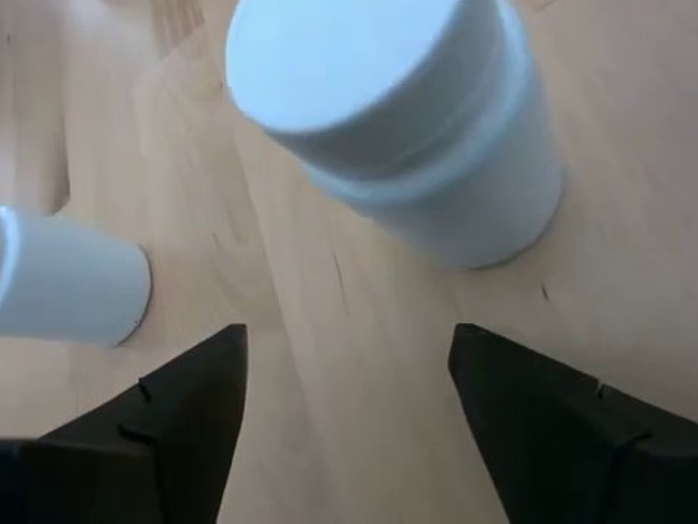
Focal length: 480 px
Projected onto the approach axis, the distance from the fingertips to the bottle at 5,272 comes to 0.036 m.
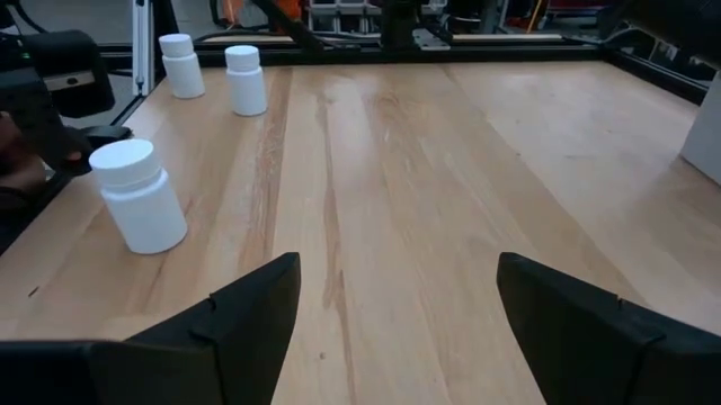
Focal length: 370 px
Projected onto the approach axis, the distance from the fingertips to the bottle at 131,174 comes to 0.114 m.
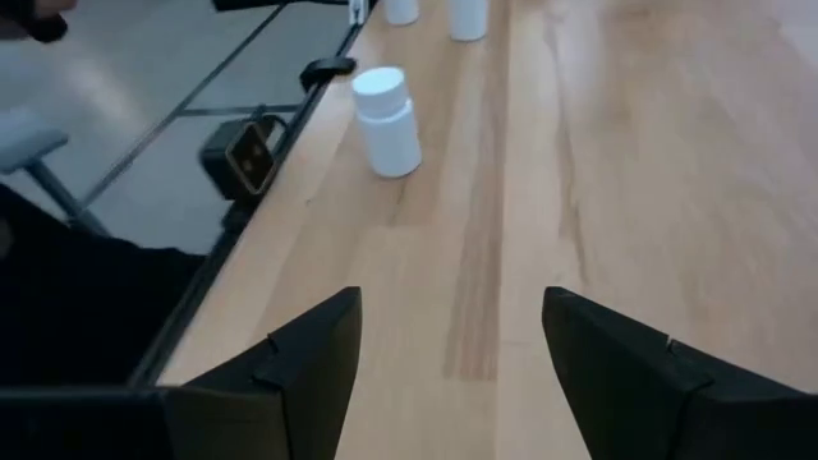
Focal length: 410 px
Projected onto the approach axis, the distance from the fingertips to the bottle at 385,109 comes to 0.193 m.
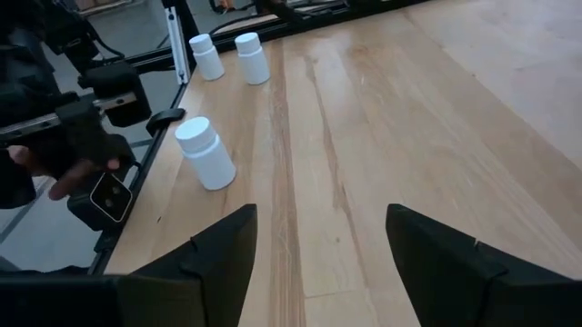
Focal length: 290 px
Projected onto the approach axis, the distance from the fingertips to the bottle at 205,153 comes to 0.177 m.
